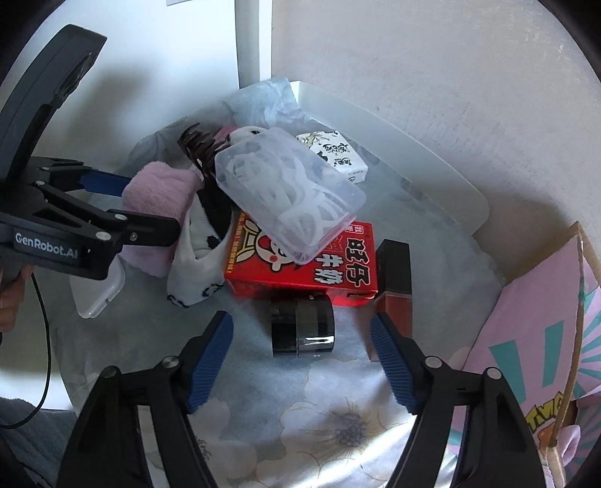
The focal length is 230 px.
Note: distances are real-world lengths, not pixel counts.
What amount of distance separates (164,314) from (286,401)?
9.7 cm

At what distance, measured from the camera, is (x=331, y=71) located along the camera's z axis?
19.5 centimetres

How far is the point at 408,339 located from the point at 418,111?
0.192m

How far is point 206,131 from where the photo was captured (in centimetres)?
20.5

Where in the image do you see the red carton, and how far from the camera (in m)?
[300,262], 0.121 m

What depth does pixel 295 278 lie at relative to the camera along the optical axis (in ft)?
0.397

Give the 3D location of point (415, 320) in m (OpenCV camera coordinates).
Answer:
(0.079, 0.047, 0.141)

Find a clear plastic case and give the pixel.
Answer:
[289,195]

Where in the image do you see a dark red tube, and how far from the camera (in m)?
(394, 277), 0.139 m

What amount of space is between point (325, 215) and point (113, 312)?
0.552 ft

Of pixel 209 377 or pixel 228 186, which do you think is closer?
pixel 209 377

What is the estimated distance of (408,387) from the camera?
0.064 metres

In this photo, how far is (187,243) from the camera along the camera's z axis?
12.0 cm

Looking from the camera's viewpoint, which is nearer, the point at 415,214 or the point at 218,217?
the point at 218,217

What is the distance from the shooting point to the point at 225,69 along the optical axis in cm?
20.9

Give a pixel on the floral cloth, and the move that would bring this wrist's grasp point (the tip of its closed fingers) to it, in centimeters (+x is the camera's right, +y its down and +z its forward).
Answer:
(338,424), offset (2.1, 6.5, -2.2)

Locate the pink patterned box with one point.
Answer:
(533, 338)

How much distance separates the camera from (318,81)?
0.712 ft

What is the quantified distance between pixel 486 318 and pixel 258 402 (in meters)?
0.185

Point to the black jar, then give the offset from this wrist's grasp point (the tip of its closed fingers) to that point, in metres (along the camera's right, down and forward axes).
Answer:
(302, 326), offset (0.000, 0.000, -0.020)

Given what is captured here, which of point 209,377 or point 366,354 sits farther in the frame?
point 366,354

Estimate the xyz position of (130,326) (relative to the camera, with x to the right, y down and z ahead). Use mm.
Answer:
(-121, 52, 124)

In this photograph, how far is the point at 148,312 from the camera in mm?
131
